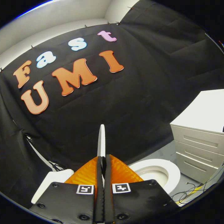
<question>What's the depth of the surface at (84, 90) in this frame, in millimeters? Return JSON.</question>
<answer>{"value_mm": 971}</answer>
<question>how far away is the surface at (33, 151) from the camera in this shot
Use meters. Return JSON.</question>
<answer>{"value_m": 0.901}</answer>
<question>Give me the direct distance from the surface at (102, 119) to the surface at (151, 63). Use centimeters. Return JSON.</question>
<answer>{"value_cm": 99.2}</answer>
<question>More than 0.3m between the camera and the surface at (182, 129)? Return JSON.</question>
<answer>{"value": true}</answer>
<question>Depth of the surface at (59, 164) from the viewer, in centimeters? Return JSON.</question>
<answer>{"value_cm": 104.1}</answer>
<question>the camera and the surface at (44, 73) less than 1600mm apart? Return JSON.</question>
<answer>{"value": true}</answer>
